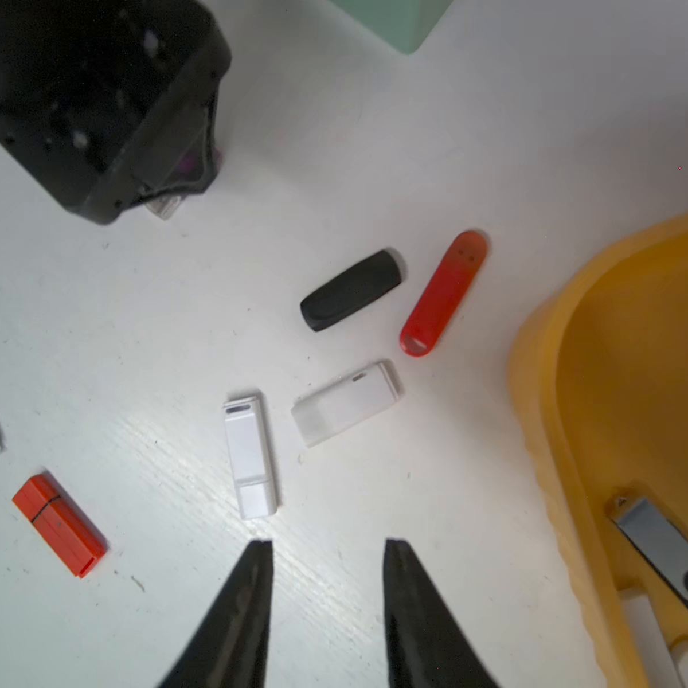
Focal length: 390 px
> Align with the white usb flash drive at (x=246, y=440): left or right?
Should be left.
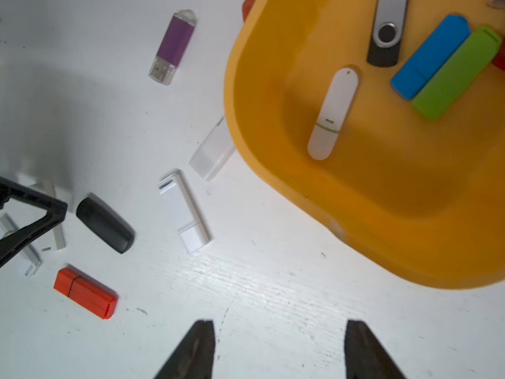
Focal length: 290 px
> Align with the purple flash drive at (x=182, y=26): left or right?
Should be left.
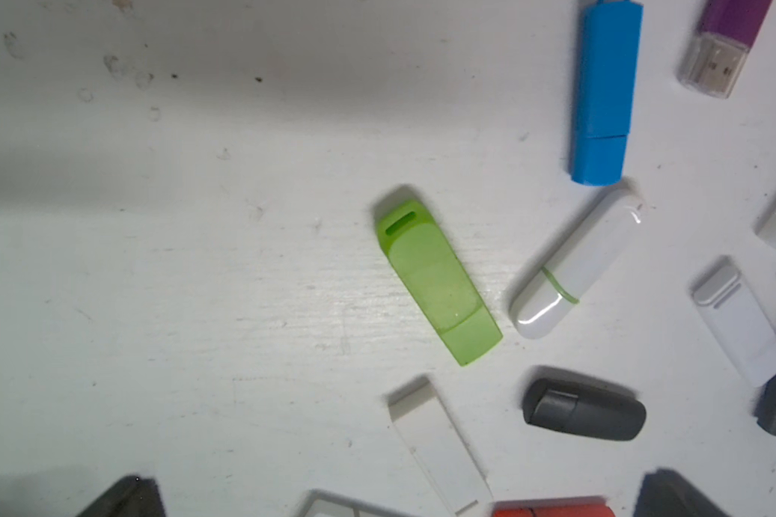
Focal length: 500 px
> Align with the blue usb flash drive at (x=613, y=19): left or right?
Should be right.
